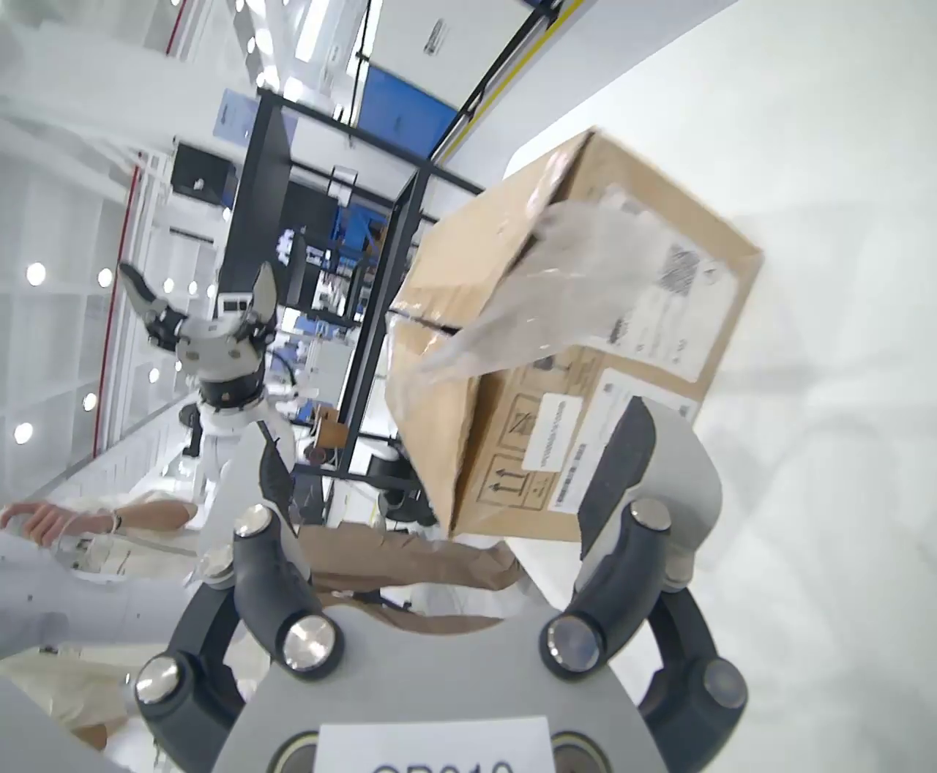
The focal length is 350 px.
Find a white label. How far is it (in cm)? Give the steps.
Position in the image: (558, 414)
Endpoints: (540, 470), (564, 394)
Size in the image = √((564 − 540)² + (470 − 394)²) = 80 px
Physical size ≈ 5.0 cm
Depth = focal length × physical size / size in the image = 350 × 5.0 / 80 = 21.9 cm
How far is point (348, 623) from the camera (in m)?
0.062
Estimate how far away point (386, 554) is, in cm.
91.5
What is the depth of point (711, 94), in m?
0.286
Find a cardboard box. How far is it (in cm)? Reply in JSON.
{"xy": [506, 449], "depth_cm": 20.9}
